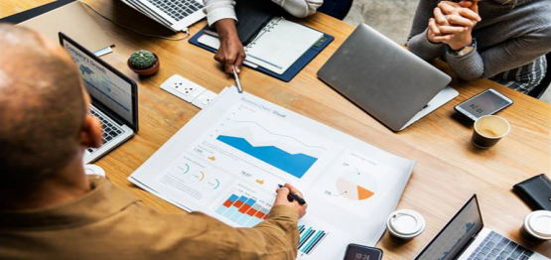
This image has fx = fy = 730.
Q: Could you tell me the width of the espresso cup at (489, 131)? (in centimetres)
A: My estimate is 8.8 cm.
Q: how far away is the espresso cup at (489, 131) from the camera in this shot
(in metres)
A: The camera is 1.619 m from the espresso cup at (489, 131).
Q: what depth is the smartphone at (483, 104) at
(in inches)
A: Around 66.5 in.
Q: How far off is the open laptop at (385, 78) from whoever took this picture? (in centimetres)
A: The depth is 167.3 cm.
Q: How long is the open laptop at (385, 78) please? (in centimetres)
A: Best guess, 27.6 cm.
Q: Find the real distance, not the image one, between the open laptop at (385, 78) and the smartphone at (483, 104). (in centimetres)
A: It comes to 23.6 cm.
